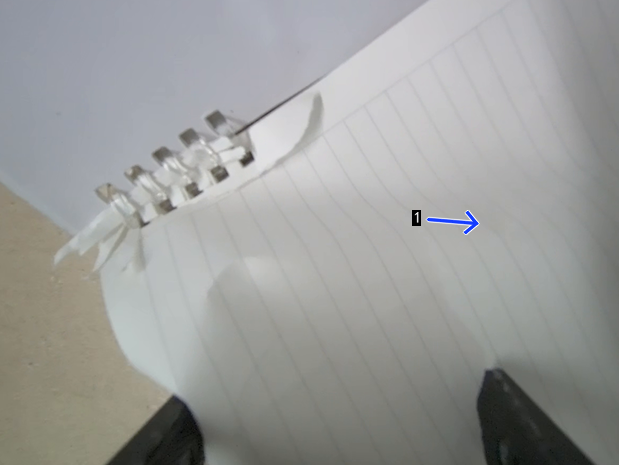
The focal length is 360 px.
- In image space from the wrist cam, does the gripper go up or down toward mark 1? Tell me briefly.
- Looks like up.
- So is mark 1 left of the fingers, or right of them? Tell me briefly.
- I'm going with right.
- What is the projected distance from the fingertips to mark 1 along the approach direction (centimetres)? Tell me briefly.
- Approx. 2.2 centimetres.
